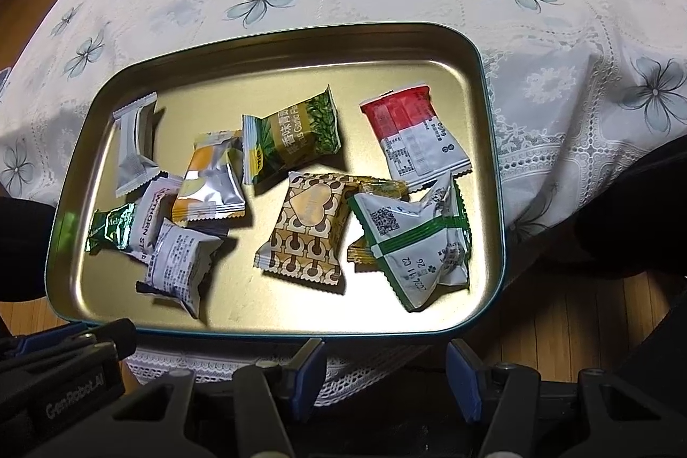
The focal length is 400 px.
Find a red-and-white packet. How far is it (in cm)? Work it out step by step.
Position in the image: (413, 135)
Edge pixels: (383, 152), (443, 124)
Apparent size = √((443 - 383)² + (152 - 124)²) = 66 px
Actual size ≈ 4.0 cm
Distance = focal length × actual size / apparent size = 400 × 4.0 / 66 = 24.2 cm
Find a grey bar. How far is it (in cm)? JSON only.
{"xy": [133, 140], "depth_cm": 23.6}
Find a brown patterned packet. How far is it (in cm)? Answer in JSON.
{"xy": [306, 232], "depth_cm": 21.0}
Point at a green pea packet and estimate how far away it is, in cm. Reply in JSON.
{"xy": [294, 140], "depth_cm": 22.6}
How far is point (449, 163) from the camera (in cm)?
23.2
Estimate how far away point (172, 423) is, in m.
0.06
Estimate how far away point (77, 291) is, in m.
0.23
